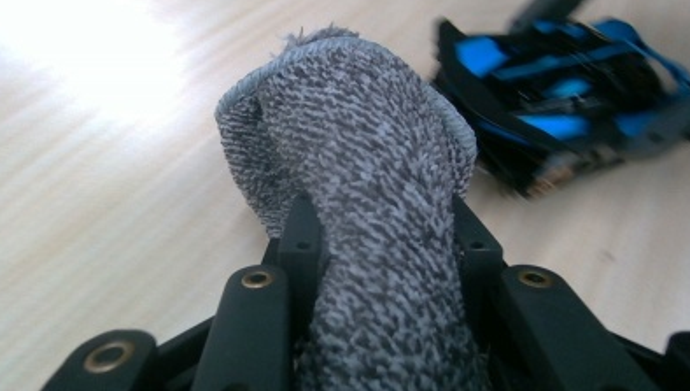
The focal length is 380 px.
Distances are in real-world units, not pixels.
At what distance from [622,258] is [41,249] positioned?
22.6cm

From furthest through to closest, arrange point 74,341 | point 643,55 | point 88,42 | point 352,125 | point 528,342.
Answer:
point 88,42, point 643,55, point 74,341, point 352,125, point 528,342

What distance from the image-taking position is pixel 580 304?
0.062 metres

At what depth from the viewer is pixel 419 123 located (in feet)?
0.280

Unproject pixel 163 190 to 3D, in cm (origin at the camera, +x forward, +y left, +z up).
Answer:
(15.8, 7.6, 0.2)

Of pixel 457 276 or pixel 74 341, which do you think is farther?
pixel 74 341

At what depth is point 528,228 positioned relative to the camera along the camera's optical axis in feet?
0.513

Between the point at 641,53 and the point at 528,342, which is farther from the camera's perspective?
the point at 641,53

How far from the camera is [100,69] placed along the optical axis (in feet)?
0.637

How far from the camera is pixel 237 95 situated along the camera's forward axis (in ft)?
0.328

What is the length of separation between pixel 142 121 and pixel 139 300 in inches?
3.43

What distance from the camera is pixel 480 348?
0.072 m

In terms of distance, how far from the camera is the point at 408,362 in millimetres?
62

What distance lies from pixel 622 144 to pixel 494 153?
1.81 inches

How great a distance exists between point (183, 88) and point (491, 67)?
144 millimetres

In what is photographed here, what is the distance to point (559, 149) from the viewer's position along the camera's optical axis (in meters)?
0.122

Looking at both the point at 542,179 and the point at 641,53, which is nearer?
the point at 542,179

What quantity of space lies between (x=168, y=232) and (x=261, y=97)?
0.083 metres

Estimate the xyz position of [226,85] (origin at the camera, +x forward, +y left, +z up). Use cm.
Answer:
(19.2, 6.0, 5.6)

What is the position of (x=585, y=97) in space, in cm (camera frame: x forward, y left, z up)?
(13.9, -8.8, 3.6)

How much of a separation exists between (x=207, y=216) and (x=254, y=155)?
0.188ft

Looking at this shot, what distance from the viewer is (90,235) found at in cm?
14.6

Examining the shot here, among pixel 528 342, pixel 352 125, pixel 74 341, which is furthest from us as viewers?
pixel 74 341
